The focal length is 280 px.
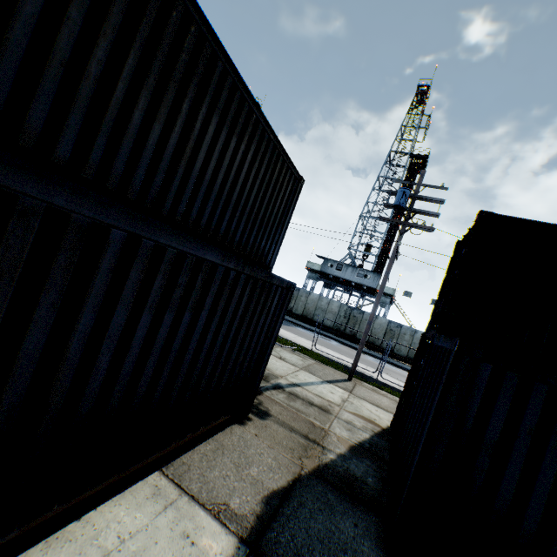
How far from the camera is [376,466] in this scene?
5781 millimetres

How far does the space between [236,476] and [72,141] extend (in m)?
4.79

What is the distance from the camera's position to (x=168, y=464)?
151 inches

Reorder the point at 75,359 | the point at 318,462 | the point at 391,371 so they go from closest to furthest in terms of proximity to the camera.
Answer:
the point at 75,359 < the point at 318,462 < the point at 391,371

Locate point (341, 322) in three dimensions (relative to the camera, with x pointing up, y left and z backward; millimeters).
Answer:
(-4569, -6560, -28953)

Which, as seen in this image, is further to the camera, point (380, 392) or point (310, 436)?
point (380, 392)

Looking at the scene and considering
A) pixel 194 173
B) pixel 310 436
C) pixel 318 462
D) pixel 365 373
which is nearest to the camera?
pixel 194 173

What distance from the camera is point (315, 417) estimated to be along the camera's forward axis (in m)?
7.12

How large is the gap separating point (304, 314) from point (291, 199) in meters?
23.5

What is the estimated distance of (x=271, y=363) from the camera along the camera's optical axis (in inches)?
412

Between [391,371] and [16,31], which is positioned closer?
[16,31]

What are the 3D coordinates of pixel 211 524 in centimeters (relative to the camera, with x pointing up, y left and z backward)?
(-282, 76, -320)

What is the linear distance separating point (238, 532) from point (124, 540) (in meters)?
1.23

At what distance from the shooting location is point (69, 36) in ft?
8.94

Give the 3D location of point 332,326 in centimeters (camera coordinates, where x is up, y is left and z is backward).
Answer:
(-507, -562, -2923)

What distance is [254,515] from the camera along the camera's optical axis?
11.6 ft

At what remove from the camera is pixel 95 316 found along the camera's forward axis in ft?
7.55

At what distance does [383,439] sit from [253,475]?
4505 millimetres

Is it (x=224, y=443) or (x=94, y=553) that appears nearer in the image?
(x=94, y=553)

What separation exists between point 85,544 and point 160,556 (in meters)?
0.69

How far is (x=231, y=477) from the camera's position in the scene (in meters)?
4.03

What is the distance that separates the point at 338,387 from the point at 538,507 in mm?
7371

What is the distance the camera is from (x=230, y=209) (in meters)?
5.70
